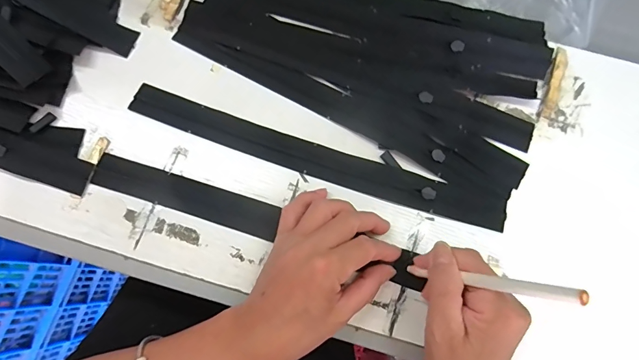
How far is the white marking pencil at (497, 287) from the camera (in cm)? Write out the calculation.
Edge pixels: (407, 268), (589, 298)
True size across the line of sight ≈ 12.5 cm
Size in the image = √((589 − 407)² + (298 − 268)²) = 184 px
Focal length ≈ 380 px
Distance from the camera = focal length × true size ÷ size in the image = 380 × 12.5 ÷ 184 = 25.8 cm
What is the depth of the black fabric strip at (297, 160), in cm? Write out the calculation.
Edge pixels: (132, 99), (506, 220)
True size across the line of sight ≈ 36.0 cm
Size in the image = √((506 − 132)² + (220 − 99)²) = 393 px
Distance from the camera = focal length × true size ÷ size in the image = 380 × 36.0 ÷ 393 = 34.8 cm
